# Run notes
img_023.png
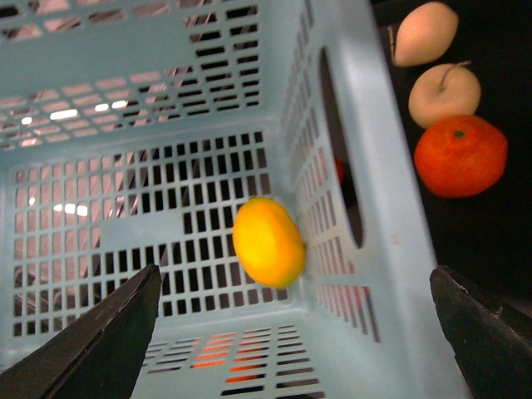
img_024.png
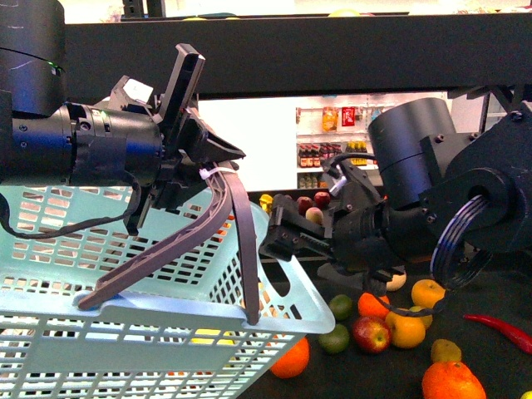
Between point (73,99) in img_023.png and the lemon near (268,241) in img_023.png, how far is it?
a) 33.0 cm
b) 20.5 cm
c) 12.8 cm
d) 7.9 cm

b

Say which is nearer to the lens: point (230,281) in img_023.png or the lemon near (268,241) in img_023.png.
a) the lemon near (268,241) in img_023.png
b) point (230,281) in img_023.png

a

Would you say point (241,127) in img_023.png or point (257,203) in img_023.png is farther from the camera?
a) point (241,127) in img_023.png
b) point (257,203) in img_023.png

a

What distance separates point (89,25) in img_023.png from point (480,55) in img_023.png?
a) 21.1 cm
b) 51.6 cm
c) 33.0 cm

b

